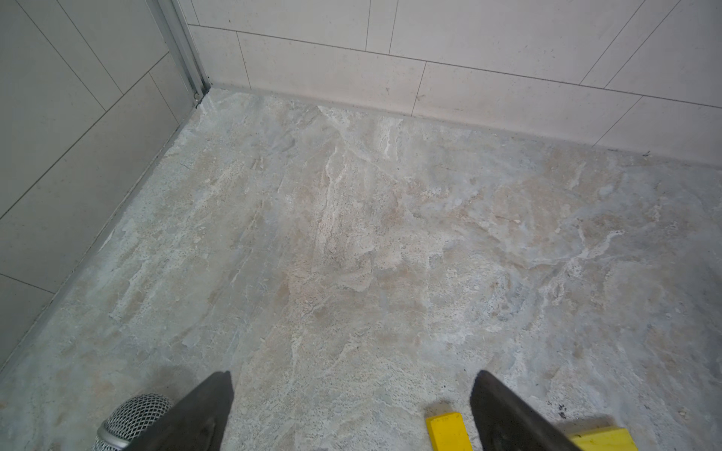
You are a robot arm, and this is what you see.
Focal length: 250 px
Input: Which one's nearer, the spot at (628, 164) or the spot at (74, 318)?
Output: spot at (74, 318)
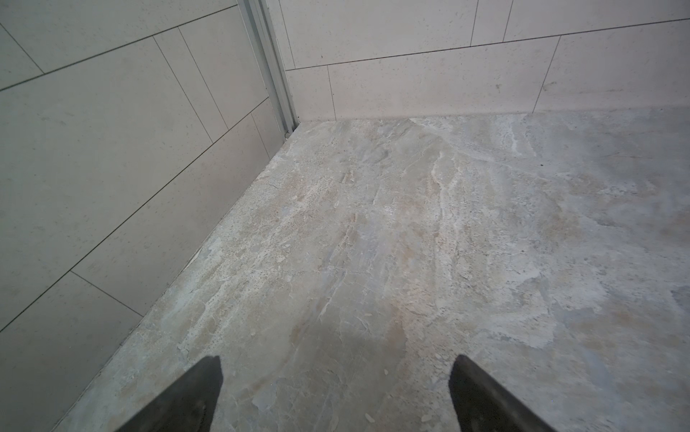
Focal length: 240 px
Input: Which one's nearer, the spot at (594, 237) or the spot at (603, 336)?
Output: spot at (603, 336)
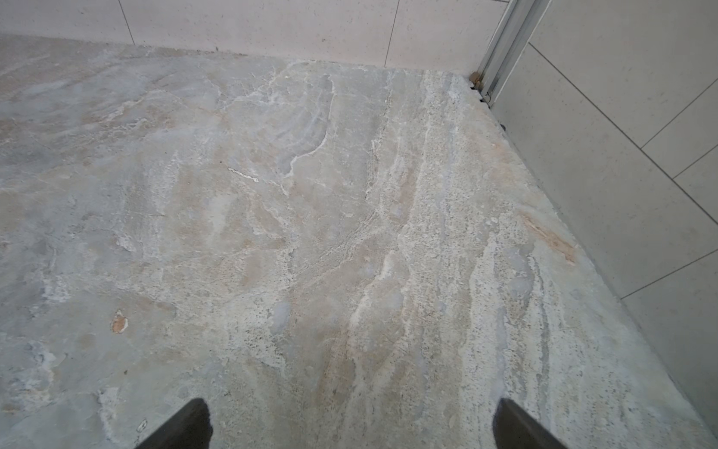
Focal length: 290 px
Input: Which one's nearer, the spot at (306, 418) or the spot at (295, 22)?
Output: spot at (306, 418)
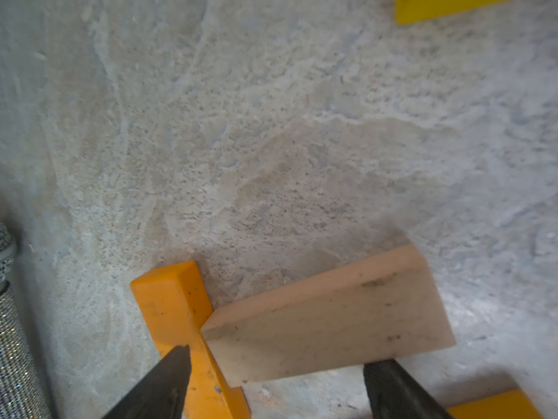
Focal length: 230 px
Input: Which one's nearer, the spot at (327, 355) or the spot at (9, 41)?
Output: spot at (327, 355)
